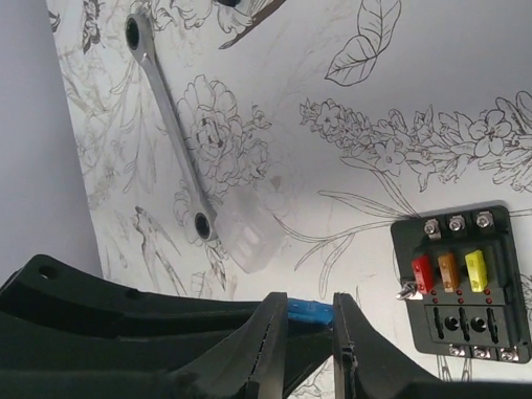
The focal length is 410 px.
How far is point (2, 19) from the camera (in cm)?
53.4
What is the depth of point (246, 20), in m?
0.302
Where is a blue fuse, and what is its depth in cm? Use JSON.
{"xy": [307, 311], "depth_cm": 16.4}
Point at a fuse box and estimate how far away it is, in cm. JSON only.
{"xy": [461, 292], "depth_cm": 21.7}
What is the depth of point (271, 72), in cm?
29.9
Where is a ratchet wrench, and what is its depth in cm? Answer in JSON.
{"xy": [137, 25], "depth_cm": 39.7}
